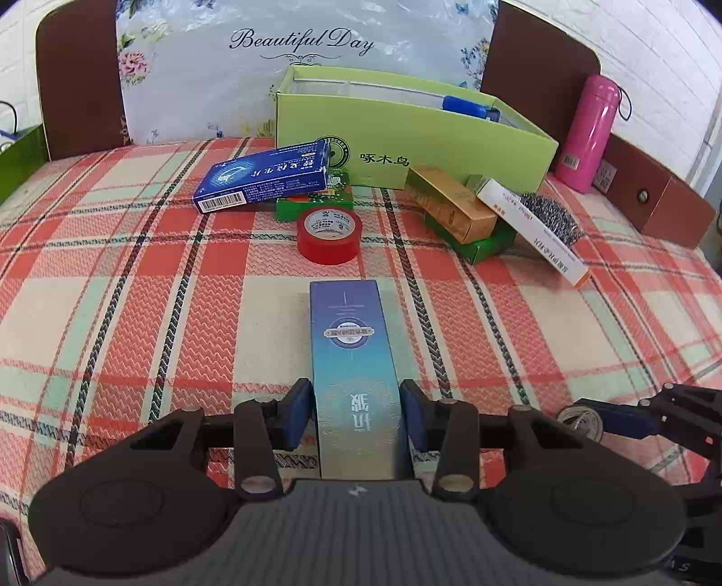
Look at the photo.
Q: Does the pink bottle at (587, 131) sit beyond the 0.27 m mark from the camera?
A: yes
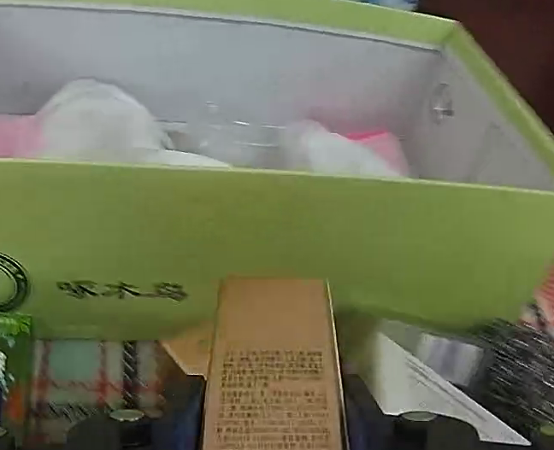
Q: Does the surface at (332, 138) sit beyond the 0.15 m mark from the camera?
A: yes
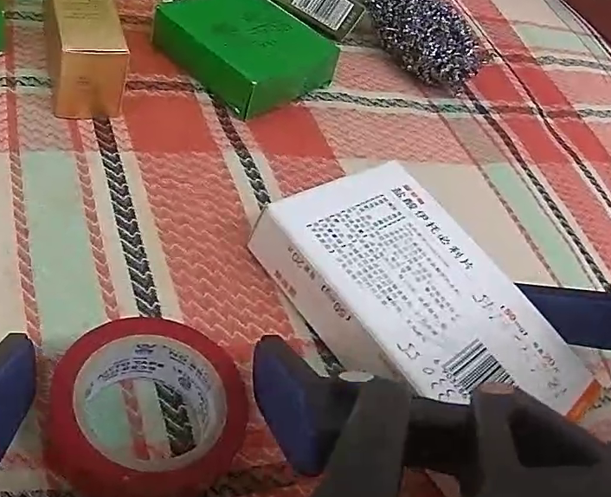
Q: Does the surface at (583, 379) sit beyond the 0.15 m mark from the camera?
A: yes
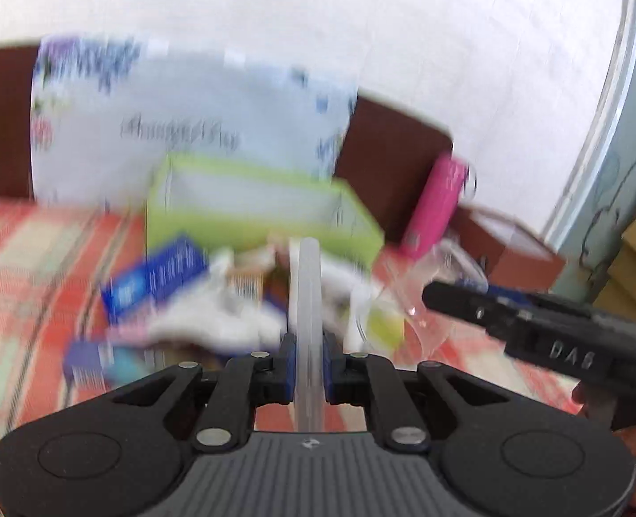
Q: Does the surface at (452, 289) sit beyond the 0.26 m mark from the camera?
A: no
